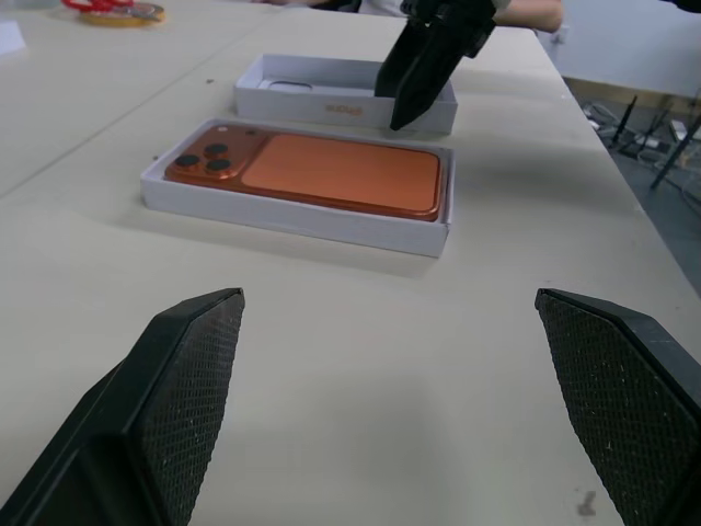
The spot at (674, 424) and the spot at (240, 171): which is further from the camera?
(1) the spot at (674, 424)
(2) the spot at (240, 171)
=> (2)
Is the spot at (90, 393) more remote from the camera than the spot at (334, 238)?
(1) No
(2) Yes
=> (1)
Quick one: depth of the spot at (206, 358)?
(1) 7.8 cm
(2) 16.5 cm
=> (1)
So is the spot at (630, 477) further from the camera than 20 cm, would you say?
(1) Yes
(2) No
=> (2)
How far does the spot at (176, 344) lie from the point of view of this shot?
(1) 41.0 cm
(2) 22.6 cm
(3) 12.4 cm
(4) 6.9 cm
=> (4)
I'm wondering how far the spot at (240, 171) is from the spot at (90, 393).
(1) 33.1 cm
(2) 19.6 cm
(3) 55.9 cm
=> (2)
